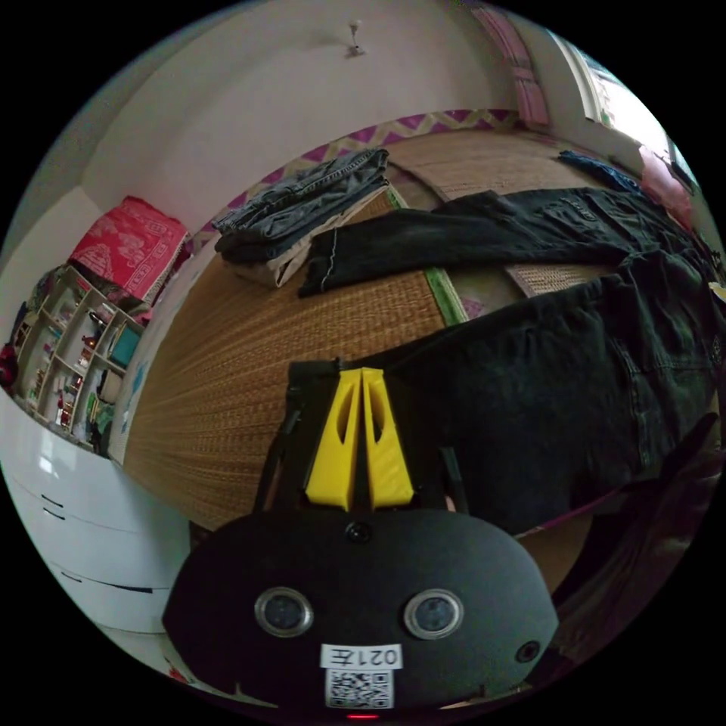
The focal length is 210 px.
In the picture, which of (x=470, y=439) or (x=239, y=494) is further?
(x=239, y=494)

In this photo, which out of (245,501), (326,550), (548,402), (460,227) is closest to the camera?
(326,550)

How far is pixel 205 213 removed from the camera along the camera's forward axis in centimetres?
168.5

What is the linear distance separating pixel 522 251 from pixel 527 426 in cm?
27.0

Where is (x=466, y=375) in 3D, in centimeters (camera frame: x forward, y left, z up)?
(18.8, -9.2, -0.5)

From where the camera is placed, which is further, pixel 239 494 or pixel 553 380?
pixel 239 494

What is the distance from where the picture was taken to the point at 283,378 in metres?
0.290

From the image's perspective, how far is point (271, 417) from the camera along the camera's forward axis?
0.266 m

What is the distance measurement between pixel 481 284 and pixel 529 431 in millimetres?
221

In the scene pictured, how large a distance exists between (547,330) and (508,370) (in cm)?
7.2

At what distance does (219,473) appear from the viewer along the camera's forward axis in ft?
0.847

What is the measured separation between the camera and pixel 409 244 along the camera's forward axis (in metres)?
0.318

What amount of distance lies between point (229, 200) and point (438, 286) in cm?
276.5

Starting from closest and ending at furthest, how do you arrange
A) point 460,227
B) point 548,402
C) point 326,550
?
point 326,550 < point 548,402 < point 460,227

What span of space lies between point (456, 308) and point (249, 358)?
33.8 centimetres

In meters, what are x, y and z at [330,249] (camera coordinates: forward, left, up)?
(0.382, 0.074, 0.238)

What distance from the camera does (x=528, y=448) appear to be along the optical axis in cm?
14.4

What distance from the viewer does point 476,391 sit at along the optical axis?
179 mm

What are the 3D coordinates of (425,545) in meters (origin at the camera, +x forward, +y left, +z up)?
(0.043, -0.015, -0.045)

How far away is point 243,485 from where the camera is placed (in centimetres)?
23.6

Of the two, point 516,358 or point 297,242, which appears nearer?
point 516,358

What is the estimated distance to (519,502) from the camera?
5.06 inches

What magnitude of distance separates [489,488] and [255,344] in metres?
0.398
